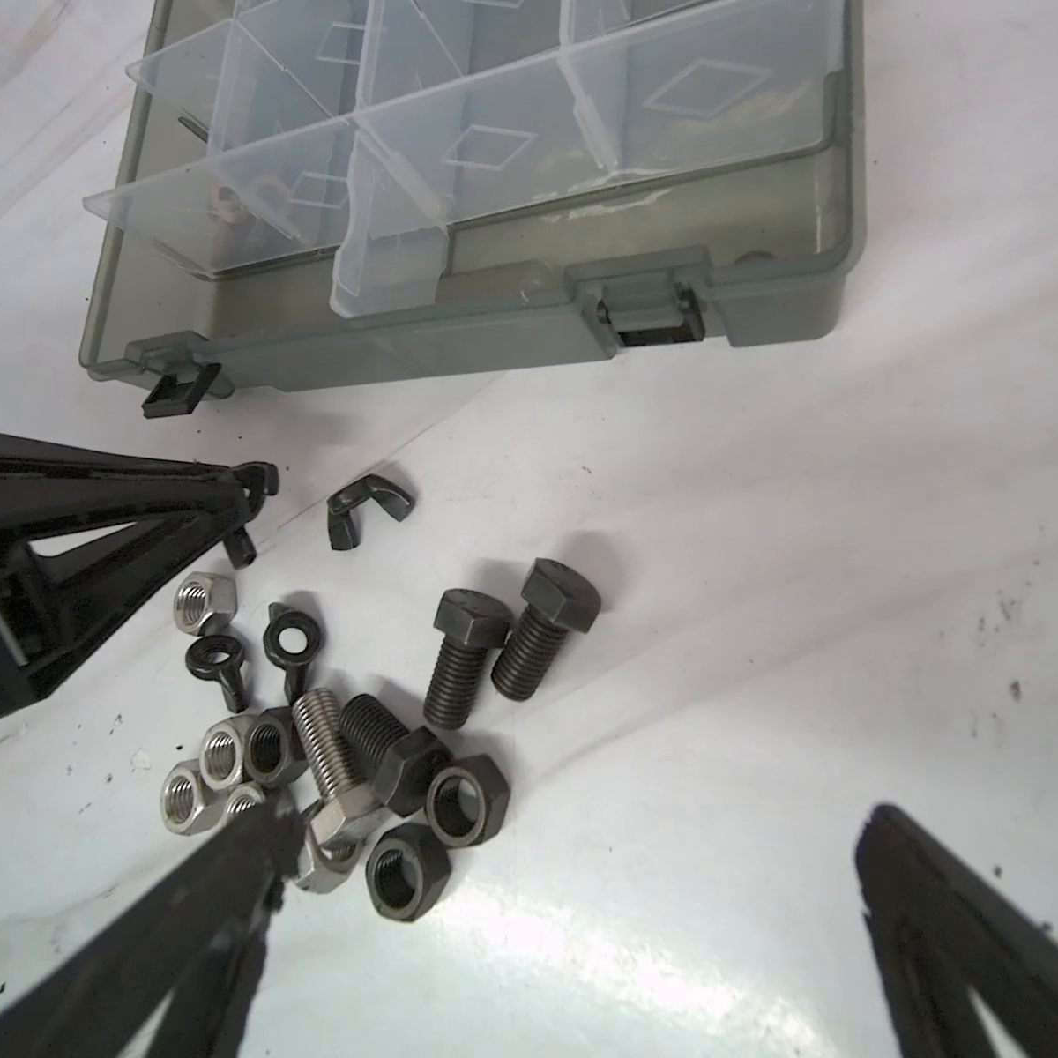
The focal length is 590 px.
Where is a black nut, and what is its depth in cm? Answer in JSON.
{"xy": [466, 806], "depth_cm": 19.6}
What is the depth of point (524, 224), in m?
0.230
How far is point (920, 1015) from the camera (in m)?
0.080
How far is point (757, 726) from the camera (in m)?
0.169
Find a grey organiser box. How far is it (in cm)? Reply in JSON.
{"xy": [184, 339], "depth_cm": 22.4}
